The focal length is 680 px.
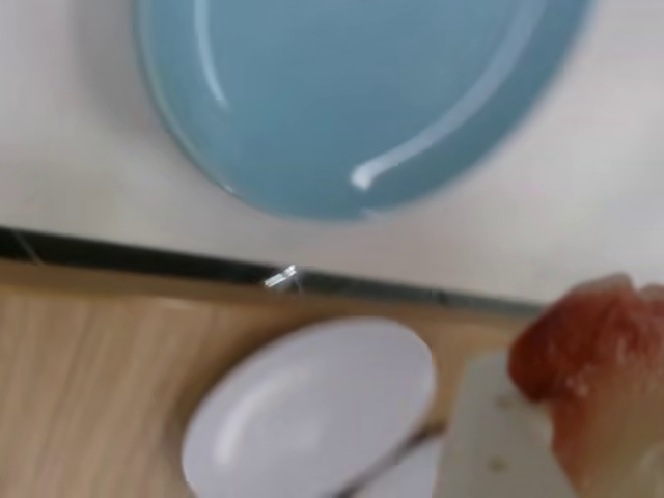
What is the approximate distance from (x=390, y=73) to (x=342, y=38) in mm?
26

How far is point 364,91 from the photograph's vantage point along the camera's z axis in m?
0.281

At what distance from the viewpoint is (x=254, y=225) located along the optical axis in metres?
0.295

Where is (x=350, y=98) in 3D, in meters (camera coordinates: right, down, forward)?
(-0.002, -0.061, 0.280)

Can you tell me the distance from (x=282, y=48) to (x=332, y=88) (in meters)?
0.027

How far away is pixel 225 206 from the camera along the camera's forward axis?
28.5 centimetres

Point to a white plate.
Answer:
(312, 410)

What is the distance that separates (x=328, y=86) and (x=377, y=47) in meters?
0.025

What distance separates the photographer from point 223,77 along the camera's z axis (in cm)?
25.8

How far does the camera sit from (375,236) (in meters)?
0.322

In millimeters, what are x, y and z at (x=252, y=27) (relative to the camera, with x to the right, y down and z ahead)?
(-39, -82, 253)

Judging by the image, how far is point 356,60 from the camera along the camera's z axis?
274 millimetres

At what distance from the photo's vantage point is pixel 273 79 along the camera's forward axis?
0.870 ft

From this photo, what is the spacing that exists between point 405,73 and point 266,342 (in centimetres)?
13.2

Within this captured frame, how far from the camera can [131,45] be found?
0.237 metres

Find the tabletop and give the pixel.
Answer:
(94, 196)
